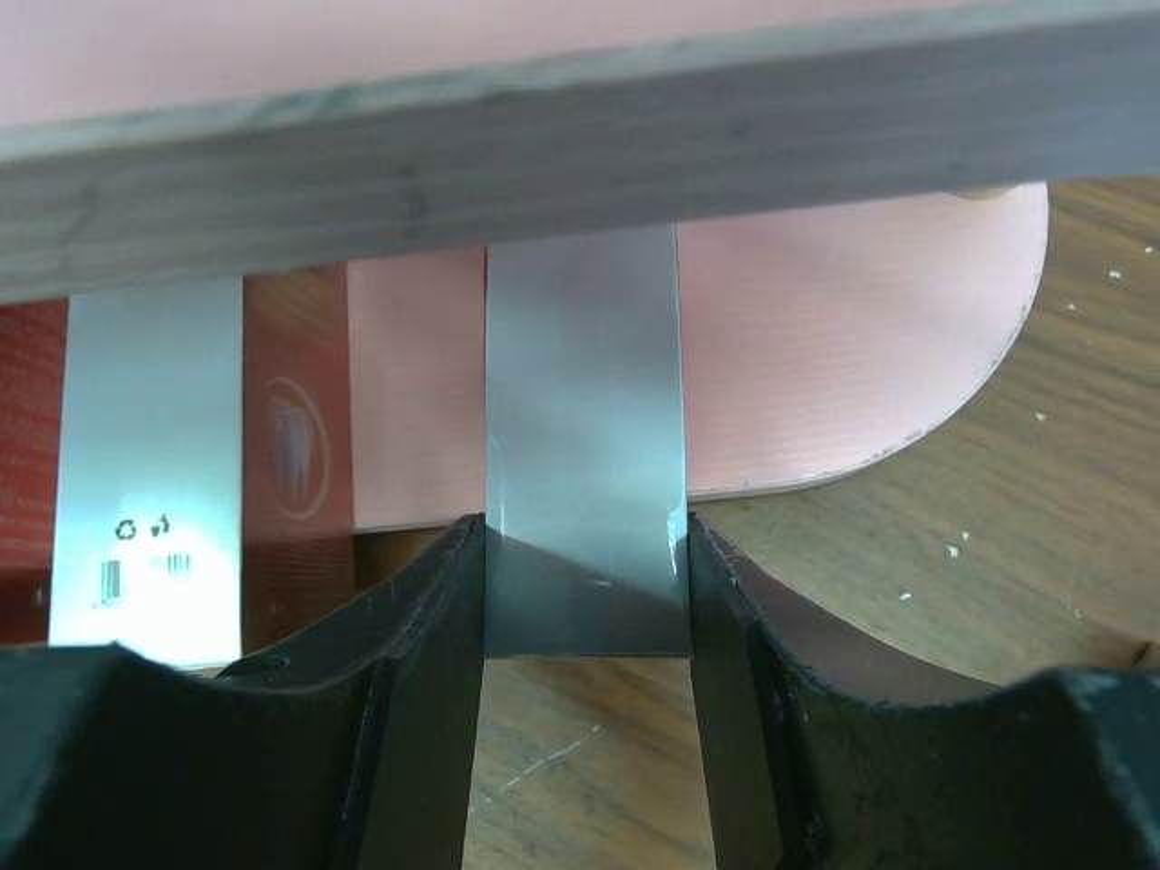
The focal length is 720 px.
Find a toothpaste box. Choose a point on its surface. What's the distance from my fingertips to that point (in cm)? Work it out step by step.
Where the fingertips would meet: pixel (587, 532), depth ≈ 14.9 cm
Toothpaste box: pixel (203, 544), depth ≈ 14.0 cm
Forward = object depth − fingertip depth = 14.0 − 14.9 = -0.9 cm
Right of the fingertips ≈ -7.6 cm
Down from the fingertips ≈ 0.2 cm
Total distance = √(forward² + right² + down²) = √((-0.9)² + (-7.6)² + 0.2²) = 7.7 cm
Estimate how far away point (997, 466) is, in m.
0.216
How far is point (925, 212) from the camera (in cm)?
20.3
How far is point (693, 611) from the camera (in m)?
0.134
